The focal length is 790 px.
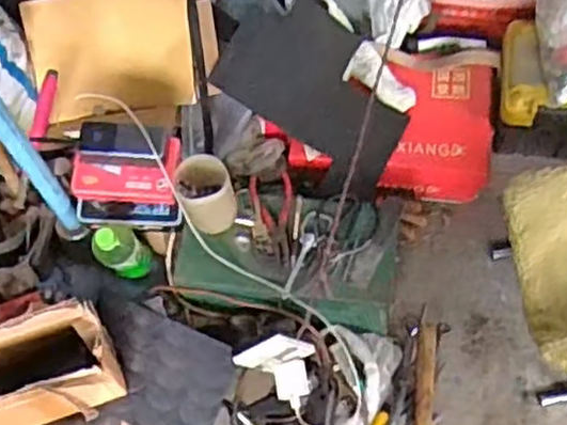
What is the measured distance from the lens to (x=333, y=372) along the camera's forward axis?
1132 mm

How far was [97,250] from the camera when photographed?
107.9 centimetres

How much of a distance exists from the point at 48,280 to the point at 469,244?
654mm

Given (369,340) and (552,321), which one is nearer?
(552,321)

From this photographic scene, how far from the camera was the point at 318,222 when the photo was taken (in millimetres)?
1119

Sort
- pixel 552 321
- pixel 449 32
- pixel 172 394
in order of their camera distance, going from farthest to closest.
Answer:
pixel 449 32 > pixel 172 394 > pixel 552 321

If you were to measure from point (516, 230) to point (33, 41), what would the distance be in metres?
0.748

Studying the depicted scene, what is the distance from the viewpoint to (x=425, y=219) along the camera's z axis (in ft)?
4.109

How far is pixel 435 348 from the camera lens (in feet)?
3.914

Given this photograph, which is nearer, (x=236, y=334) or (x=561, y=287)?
(x=561, y=287)

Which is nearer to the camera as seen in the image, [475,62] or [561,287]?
[561,287]

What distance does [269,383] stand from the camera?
1.154 metres

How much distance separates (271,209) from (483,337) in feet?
1.257

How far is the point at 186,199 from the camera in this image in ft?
3.518

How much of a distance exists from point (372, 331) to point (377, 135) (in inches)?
11.57

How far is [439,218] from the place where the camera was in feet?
4.114

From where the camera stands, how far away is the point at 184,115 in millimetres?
1176

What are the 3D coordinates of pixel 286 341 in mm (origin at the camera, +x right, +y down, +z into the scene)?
(4, 181, 1103)

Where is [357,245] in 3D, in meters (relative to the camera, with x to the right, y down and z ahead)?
(0.104, 0.046, 1.112)

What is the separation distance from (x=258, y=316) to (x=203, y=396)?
0.142 meters

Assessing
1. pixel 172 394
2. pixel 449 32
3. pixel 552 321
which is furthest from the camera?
pixel 449 32

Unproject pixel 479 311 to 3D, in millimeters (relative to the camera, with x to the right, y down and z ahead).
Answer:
(303, 152, 1216)

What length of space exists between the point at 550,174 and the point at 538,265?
0.396ft
